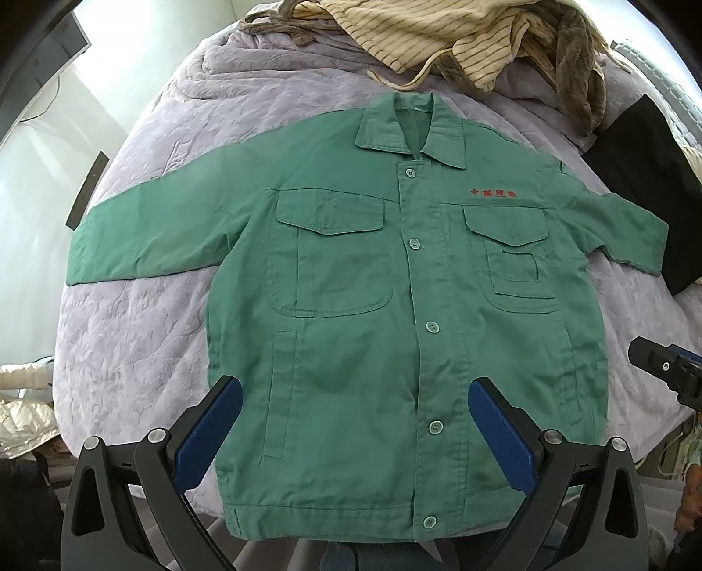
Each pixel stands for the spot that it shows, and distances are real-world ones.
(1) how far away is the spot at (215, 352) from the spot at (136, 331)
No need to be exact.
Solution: approximately 17 cm
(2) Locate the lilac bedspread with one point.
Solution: (140, 333)
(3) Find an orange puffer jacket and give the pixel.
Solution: not in view
